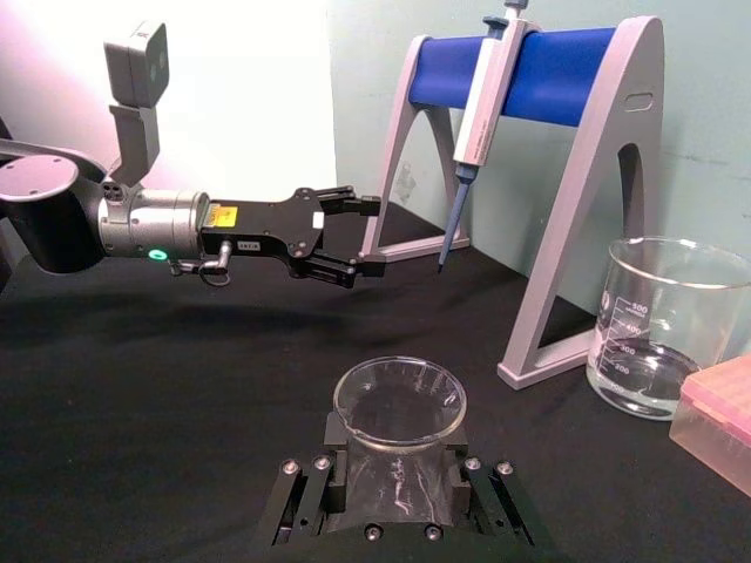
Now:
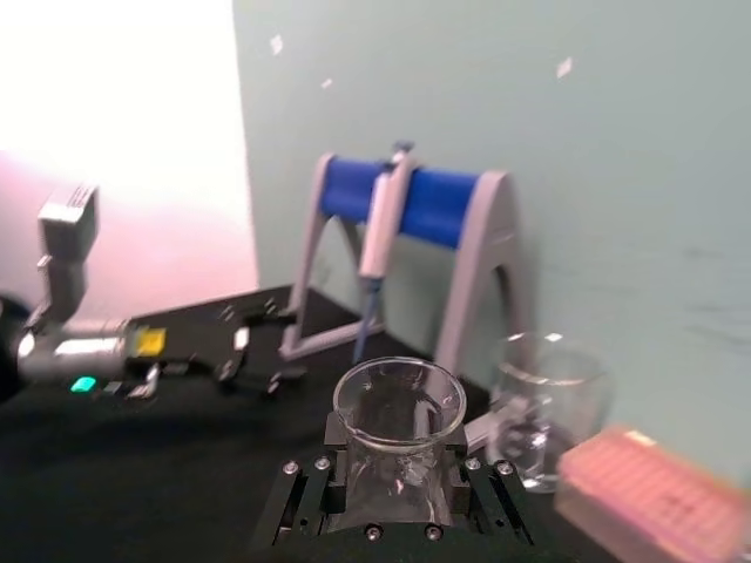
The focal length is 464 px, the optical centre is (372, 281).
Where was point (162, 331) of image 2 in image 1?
[234, 208]
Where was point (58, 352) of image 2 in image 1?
[132, 218]
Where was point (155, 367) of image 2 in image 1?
[227, 244]
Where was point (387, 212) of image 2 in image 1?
[491, 85]
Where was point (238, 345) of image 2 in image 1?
[314, 226]
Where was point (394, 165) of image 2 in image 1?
[504, 25]
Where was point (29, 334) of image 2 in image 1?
[103, 200]
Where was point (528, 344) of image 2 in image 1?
[650, 249]
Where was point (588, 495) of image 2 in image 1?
[718, 424]
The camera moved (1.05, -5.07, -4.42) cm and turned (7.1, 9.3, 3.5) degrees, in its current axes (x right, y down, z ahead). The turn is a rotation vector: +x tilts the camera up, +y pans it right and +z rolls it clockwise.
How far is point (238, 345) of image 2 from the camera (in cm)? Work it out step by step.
In image 1: (314, 226)
Lens distortion: small
With the camera's turn undone = (314, 226) rotated by (-7.1, -9.3, -3.5) degrees = (234, 289)
Disparity in y = 289 - 345 = -56 px
Pixels from centre = 289 - 281 = 8 px
Depth = (focal length × move down - pixels from centre × move ahead) / disparity = (464 × (-5.07) - 8 × (-4.42)) / (-56) = (-2352.48 - (-35.36)) / (-56) = -2317.12 / (-56) = 41.4 cm
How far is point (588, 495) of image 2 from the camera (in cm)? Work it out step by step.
In image 1: (718, 424)
Lens distortion: small
With the camera's turn undone = (718, 424) rotated by (-7.1, -9.3, -3.5) degrees = (633, 453)
Disparity in x = 633 - 588 = 45 px
Pixels from centre = 633 - 372 = 261 px
Depth = (focal length × move right - pixels from centre × move ahead) / disparity = (464 × 1.05 - 261 × (-4.42)) / 45 = (487.2 - (-1153.62)) / 45 = 1640.82 / 45 = 36.5 cm
